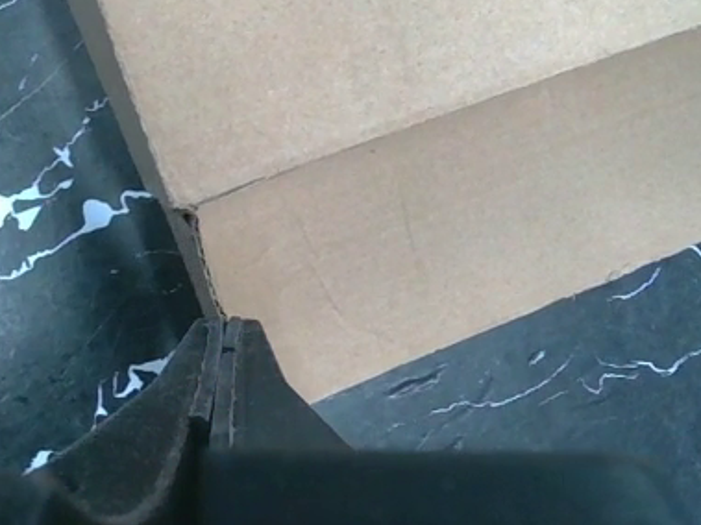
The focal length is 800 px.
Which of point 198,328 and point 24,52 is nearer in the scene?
point 198,328

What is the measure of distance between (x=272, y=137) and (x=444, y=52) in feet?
0.152

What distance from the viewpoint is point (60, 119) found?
0.174m

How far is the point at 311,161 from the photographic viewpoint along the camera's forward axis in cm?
19.4

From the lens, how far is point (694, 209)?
228 mm

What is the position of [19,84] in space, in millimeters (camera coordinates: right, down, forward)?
(-74, -40, 171)

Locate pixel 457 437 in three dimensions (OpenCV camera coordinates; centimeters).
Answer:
(2.7, 4.6, 21.5)

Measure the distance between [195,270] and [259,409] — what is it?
97 mm

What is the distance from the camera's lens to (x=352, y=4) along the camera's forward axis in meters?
0.187

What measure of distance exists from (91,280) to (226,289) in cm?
3.2

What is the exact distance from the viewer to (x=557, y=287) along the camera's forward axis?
219 millimetres

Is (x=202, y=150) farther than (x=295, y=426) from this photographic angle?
Yes

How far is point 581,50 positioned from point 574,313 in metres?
0.068

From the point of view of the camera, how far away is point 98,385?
0.185 metres

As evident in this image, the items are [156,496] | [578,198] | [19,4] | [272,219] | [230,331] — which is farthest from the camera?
[578,198]

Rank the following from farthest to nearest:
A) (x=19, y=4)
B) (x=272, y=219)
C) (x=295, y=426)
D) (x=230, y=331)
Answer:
1. (x=272, y=219)
2. (x=19, y=4)
3. (x=230, y=331)
4. (x=295, y=426)

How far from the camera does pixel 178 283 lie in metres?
0.188

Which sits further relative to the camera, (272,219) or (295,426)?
(272,219)

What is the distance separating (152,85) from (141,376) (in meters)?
0.068

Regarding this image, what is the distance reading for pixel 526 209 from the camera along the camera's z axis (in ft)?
0.699

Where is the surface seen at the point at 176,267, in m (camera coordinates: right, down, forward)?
(-0.041, 0.001, 0.187)

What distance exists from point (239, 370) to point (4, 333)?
3.57 inches

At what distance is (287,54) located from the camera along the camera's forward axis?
184 millimetres
